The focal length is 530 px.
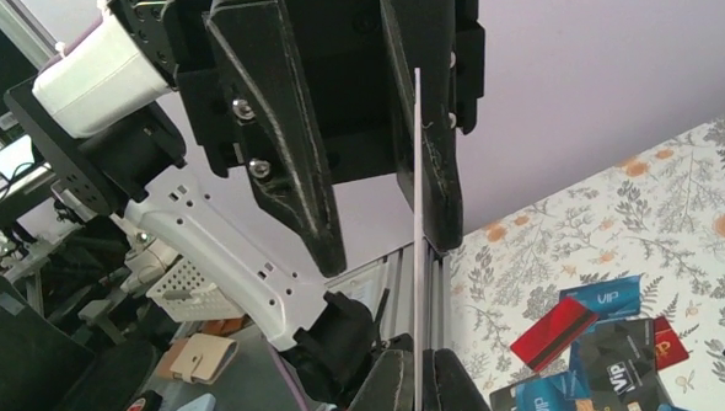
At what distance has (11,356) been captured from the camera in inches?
85.48

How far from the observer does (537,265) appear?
626 mm

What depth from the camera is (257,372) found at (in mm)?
814

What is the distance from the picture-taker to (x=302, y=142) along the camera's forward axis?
12.1 cm

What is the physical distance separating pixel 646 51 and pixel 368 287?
513mm

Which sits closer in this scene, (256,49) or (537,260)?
(256,49)

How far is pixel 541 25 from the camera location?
646 millimetres

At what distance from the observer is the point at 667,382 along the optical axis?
41.2cm

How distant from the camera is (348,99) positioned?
17.7 centimetres

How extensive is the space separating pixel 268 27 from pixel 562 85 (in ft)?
2.048

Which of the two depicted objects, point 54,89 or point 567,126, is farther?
point 567,126

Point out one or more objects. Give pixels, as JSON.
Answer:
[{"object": "thin card", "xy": [418, 245]}]

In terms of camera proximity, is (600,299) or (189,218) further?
(600,299)

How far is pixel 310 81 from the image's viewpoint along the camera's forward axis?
0.559 ft

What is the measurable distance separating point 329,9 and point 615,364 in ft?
1.396

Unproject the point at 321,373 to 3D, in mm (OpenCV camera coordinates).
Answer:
(-36, 154, 497)

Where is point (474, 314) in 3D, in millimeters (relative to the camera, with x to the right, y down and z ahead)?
(136, 130, 625)

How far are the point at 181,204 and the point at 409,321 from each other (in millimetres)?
332
